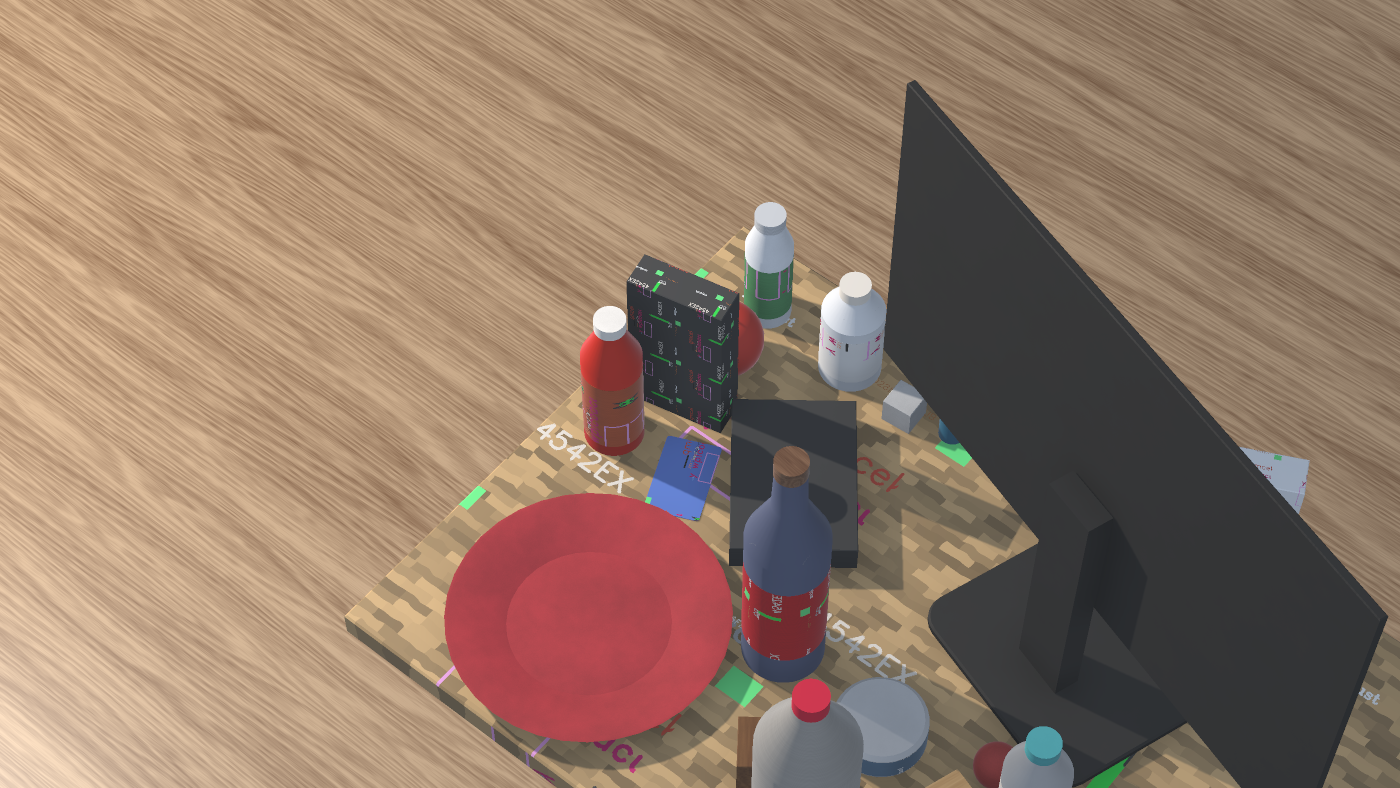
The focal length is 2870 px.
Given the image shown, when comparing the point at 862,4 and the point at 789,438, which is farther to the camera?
the point at 862,4

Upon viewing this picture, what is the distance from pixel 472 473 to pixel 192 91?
74.1cm

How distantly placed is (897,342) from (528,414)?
42.12 inches

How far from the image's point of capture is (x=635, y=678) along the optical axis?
2567 millimetres

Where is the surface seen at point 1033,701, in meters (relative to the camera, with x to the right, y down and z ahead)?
(0.296, 0.273, 2.547)

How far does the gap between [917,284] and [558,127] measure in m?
1.436

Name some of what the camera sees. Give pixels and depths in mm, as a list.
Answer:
- monitor (1108,504): 2338 mm
- box (685,341): 2631 mm

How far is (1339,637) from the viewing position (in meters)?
2.091

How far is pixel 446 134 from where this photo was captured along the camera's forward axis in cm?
383.3

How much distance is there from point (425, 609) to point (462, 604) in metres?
0.039

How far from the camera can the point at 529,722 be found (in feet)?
8.290

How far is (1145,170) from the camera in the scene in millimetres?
3797

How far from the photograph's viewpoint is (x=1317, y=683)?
7.068ft

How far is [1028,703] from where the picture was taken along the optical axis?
2.546 m

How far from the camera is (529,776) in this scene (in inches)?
129.21

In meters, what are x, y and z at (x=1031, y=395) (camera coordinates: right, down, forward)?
(0.275, 0.001, 2.375)

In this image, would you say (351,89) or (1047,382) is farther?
(351,89)

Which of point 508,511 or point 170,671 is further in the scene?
point 170,671
